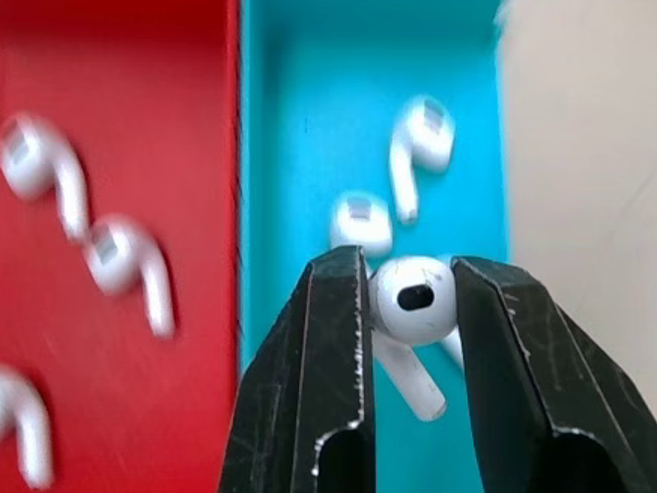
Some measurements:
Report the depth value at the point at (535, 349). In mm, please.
67 mm
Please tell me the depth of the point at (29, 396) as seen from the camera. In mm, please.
161 mm
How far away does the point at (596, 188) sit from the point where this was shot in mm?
170 mm
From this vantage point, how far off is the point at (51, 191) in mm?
169 mm
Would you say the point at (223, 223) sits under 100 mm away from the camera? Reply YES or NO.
NO
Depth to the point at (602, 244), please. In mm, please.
169 mm
